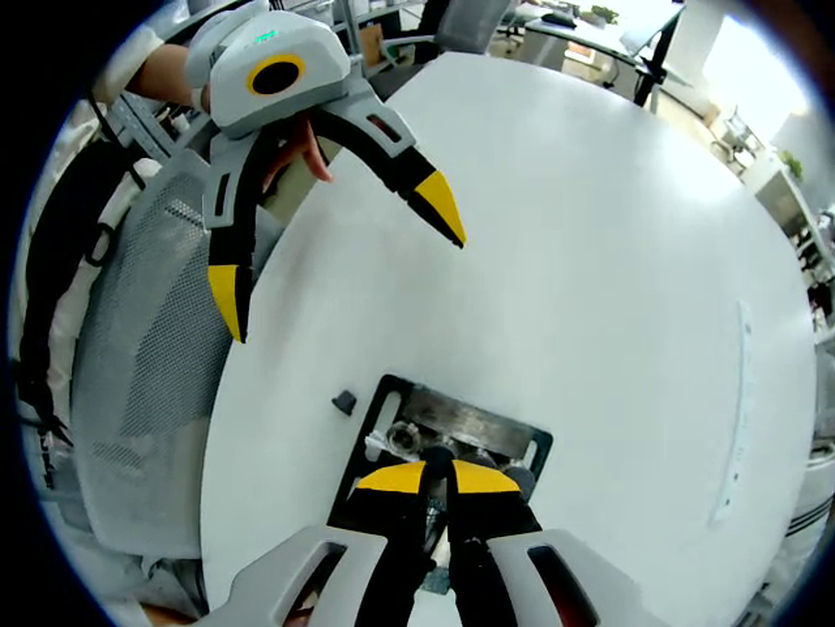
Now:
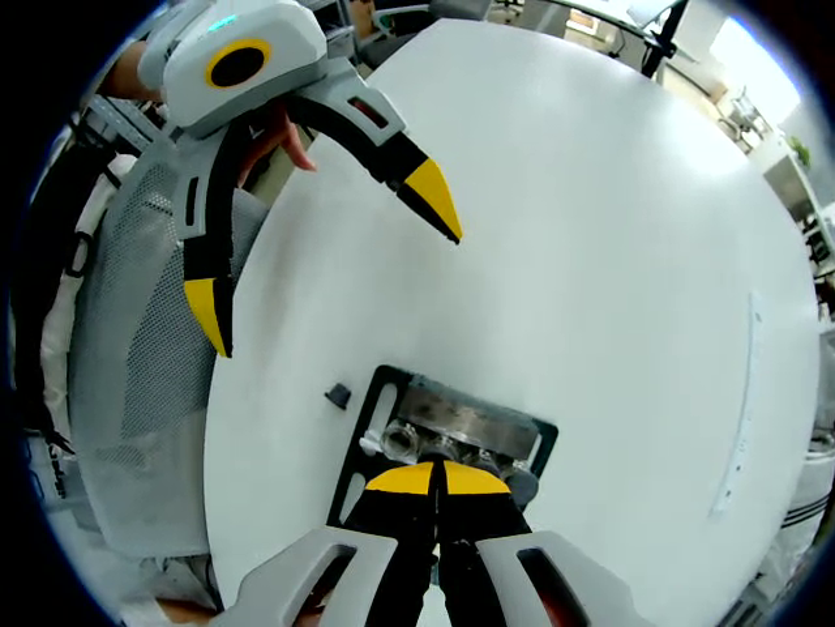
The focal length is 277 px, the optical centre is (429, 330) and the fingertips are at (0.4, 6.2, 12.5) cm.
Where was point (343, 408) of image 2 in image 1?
[348, 414]
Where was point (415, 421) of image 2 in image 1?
[418, 420]
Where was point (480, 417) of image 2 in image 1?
[479, 418]
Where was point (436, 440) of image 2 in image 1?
[437, 439]
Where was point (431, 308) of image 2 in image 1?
[435, 318]
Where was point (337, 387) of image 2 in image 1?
[343, 393]
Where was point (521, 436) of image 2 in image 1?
[516, 437]
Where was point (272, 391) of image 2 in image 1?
[280, 395]
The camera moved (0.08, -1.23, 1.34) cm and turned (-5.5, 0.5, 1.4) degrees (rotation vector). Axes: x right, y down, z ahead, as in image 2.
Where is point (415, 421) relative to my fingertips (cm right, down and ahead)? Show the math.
Same point in image 1: (418, 420)
Lens distortion: small
With the camera's turn undone = (418, 420) rotated by (5.5, -0.5, -1.4) degrees = (418, 392)
Shift in y = 392 - 421 = -29 px
Pixels from centre = 392 - 330 = 62 px
Depth = (focal length × move down - pixels from centre × move ahead) / shift = (277 × (-1.23) - 62 × 1.34) / (-29) = (-340.71 - 83.08) / (-29) = -423.79 / (-29) = 14.6 cm
Right of the camera = (x - centre x) × depth / focal length = (415 - 429) × 14.6 / 277 = -0.7 cm
Down from the camera = (y - centre y) × depth / focal length = (421 - 330) × 14.6 / 277 = 4.8 cm
Offset = (right, down, depth) - fingertips = (-0.7, 4.8, 14.6) - (0.4, 6.2, 12.5) = (-1.1, -1.4, 2.1) cm
Between the fingers? no
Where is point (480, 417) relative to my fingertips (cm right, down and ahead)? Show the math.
Same point in image 1: (479, 418)
Lens distortion: small
With the camera's turn undone = (479, 418) rotated by (5.5, -0.5, -1.4) degrees = (477, 388)
Shift in y = 388 - 417 = -29 px
Pixels from centre = 388 - 330 = 58 px
Depth = (focal length × move down - pixels from centre × move ahead) / shift = (277 × (-1.23) - 58 × 1.34) / (-29) = (-340.71 - 77.72) / (-29) = -418.43 / (-29) = 14.4 cm
Right of the camera ≈ 2.8 cm
Down from the camera ≈ 4.7 cm
Offset = (right, down, depth) - fingertips = (2.8, 4.7, 14.4) - (0.4, 6.2, 12.5) = (2.4, -1.5, 1.9) cm
Between the fingers? no
